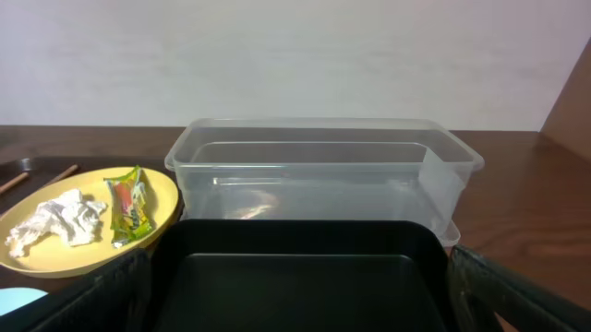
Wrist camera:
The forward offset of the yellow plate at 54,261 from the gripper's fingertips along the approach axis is 6.2 in.
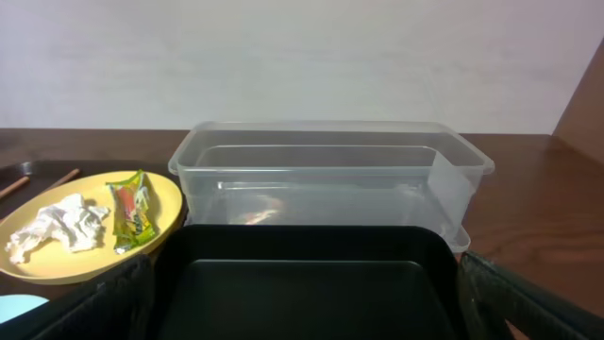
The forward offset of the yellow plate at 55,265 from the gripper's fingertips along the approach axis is 6.3 in.
